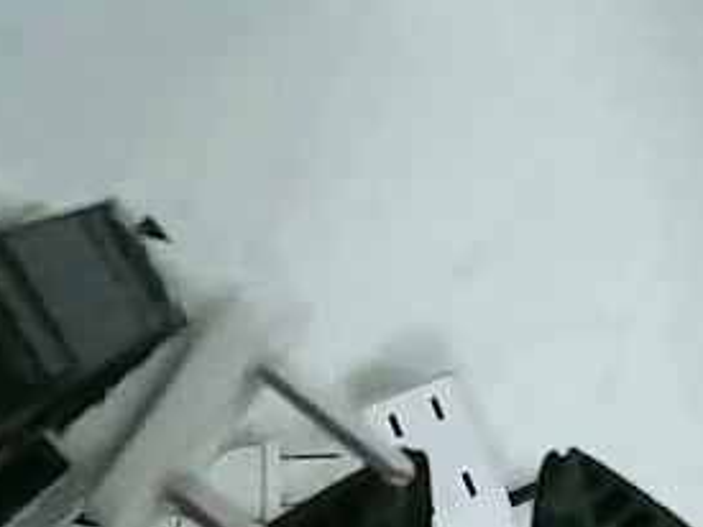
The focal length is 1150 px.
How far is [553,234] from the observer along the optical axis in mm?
341

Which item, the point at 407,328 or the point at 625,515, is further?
the point at 407,328

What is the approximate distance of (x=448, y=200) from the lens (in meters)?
0.342

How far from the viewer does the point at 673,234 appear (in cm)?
34.3

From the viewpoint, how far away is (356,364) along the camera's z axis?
12.81 inches

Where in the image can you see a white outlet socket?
[428, 448]

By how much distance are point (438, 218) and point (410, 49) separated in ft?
0.180

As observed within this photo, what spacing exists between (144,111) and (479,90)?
0.323 ft

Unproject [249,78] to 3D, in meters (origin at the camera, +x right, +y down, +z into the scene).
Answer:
(-0.029, -0.054, 0.351)

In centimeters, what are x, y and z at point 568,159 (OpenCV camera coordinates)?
(6.6, -3.2, 34.9)

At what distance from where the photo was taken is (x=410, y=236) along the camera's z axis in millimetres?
338

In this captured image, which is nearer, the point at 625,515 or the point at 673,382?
the point at 625,515

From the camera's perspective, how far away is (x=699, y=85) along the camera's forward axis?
35.9cm

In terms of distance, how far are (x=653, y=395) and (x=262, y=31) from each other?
15.9 centimetres

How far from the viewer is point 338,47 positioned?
14.01 inches

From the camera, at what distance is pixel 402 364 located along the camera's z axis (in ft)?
1.070

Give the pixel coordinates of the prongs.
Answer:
(341, 425)

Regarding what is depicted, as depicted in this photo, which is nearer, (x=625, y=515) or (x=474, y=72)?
(x=625, y=515)

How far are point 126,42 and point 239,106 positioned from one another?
3.7cm
